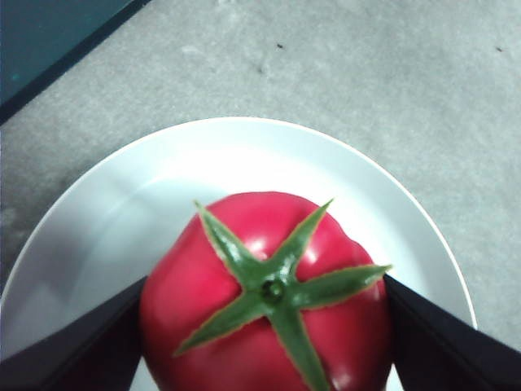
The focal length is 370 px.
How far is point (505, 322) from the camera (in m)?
0.189
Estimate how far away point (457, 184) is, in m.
0.217
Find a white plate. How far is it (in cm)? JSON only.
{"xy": [112, 224], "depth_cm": 16.3}
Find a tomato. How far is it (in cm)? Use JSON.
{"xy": [257, 353], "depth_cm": 9.5}
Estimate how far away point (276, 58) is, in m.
0.227
